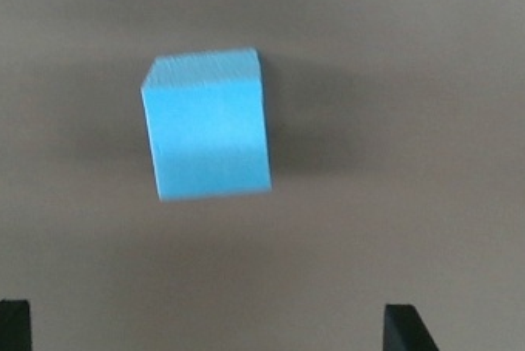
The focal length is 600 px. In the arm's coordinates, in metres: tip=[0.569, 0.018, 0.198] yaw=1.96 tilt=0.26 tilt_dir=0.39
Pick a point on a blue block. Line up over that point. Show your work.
Blue block: at (203, 98)
Spot straight below the gripper: (225, 120)
Gap right in the picture ≈ -0.011 m
Gap up in the picture ≈ 0.011 m
Picture right, in the arm's axes = (cos(yaw), sin(yaw)) = (cos(1.96), sin(1.96)) = (-0.379, 0.925)
Picture up, in the arm's axes = (-sin(yaw), cos(yaw)) = (-0.925, -0.379)
Move = gap right × picture right + gap up × picture up = -0.011 × (-0.379, 0.925) + 0.011 × (-0.925, -0.379) = (-0.006, -0.014) m
Target = tip + move = (0.569, 0.018) + (-0.006, -0.014) = (0.563, 0.004) m
Length of the move = √((-0.006)² + (-0.014)²) = 0.015 m
Already lined up (within 0.02 m)? 0.015 < 0.02, so yes
